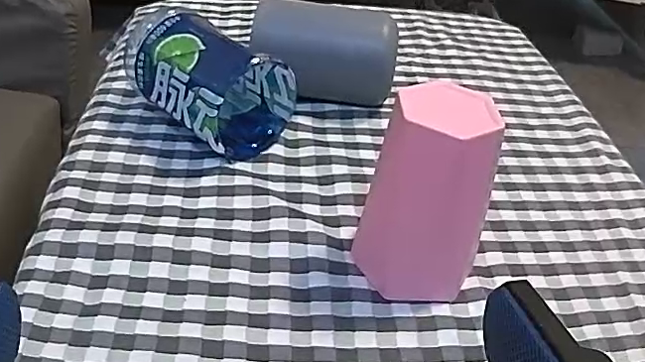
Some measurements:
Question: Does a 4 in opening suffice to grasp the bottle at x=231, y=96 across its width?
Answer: Yes

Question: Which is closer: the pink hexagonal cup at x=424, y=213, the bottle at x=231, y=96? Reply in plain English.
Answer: The pink hexagonal cup, it seems.

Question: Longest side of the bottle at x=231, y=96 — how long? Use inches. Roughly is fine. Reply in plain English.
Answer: Maybe 5 in.

